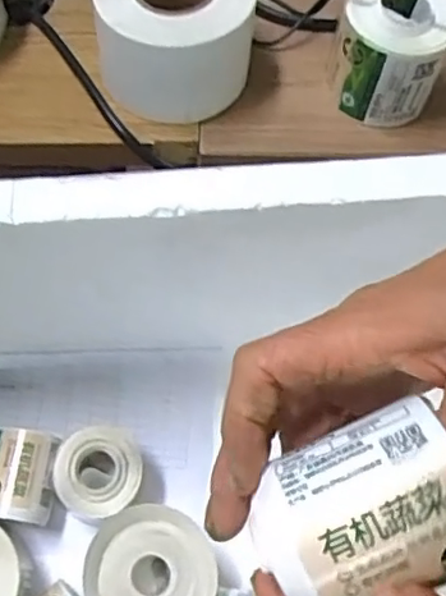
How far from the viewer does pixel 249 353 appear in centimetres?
24.2

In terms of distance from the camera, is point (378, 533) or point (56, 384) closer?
point (378, 533)

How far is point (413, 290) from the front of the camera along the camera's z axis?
0.24 meters

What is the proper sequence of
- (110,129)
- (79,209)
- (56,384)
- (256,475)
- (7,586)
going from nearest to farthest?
1. (256,475)
2. (79,209)
3. (110,129)
4. (7,586)
5. (56,384)

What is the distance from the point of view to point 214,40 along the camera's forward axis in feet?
1.19

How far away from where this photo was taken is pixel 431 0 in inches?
15.10

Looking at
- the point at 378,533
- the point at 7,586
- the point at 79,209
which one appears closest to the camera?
the point at 378,533

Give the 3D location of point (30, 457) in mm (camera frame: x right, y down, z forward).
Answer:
(-144, 118, 528)

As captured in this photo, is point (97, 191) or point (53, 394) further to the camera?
point (53, 394)

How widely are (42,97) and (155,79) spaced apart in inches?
2.93

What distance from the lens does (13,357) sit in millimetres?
531

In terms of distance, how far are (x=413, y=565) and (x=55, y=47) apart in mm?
345

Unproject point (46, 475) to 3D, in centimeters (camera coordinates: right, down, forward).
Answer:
(-13.1, 13.1, 52.9)

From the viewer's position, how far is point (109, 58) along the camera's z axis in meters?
0.38

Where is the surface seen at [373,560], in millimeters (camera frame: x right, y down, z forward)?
(44, 77, 219)

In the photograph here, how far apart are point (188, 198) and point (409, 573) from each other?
205 millimetres

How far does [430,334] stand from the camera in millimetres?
235

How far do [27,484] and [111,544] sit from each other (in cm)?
7.5

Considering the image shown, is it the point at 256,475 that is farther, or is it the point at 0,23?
the point at 0,23

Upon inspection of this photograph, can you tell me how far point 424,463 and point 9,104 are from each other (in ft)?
1.01

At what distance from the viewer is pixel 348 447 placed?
9.20 inches

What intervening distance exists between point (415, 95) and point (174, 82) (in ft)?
0.45

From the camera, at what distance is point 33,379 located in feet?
1.93
